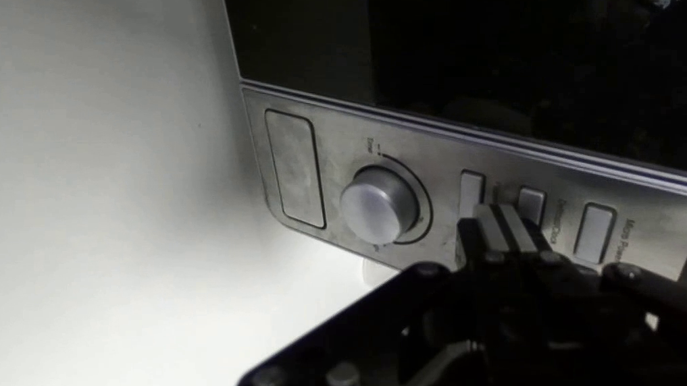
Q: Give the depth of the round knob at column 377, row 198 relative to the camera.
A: approximately 185 millimetres
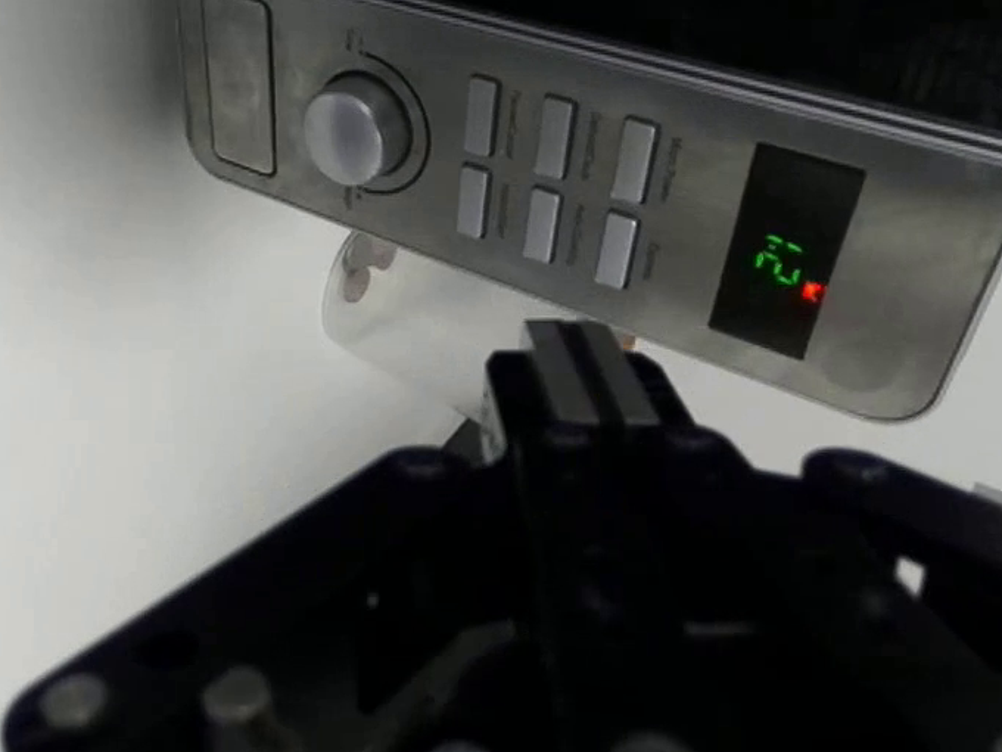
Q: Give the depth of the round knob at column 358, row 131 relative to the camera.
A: approximately 289 millimetres
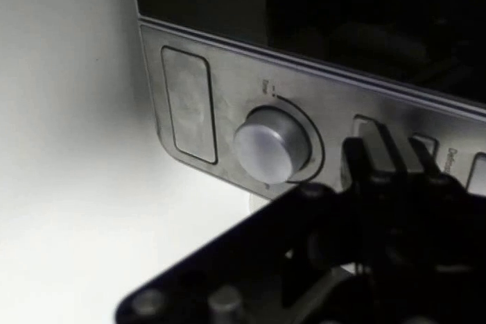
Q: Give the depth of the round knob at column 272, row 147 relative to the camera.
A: approximately 194 millimetres
